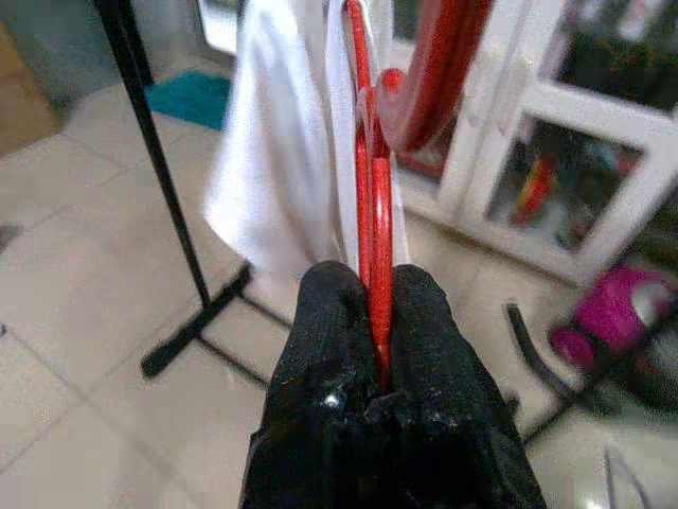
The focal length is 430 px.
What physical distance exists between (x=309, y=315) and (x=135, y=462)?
850 mm

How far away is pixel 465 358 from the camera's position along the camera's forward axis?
6.9 centimetres

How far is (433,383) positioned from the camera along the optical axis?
2.49 inches

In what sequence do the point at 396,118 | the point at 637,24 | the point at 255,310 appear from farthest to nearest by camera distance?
the point at 255,310, the point at 637,24, the point at 396,118

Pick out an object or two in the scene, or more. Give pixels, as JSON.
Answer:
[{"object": "red hanger", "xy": [369, 211]}]

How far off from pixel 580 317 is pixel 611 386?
14.5 centimetres

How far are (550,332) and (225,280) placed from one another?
751 mm

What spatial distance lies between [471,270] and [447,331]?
1049 mm

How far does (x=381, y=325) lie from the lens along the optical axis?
7.6 cm

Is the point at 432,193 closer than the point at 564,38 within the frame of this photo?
No

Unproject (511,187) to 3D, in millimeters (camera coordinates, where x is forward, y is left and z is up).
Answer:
(1064, -425, 158)

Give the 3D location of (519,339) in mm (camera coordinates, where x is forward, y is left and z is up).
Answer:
(942, -395, -195)

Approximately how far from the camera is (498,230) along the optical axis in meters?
1.074

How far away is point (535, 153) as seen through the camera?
0.949m

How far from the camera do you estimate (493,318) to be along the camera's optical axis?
986 millimetres

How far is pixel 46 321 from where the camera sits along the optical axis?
0.931 m

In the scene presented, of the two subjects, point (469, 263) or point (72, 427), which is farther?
point (469, 263)

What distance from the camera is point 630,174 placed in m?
0.814
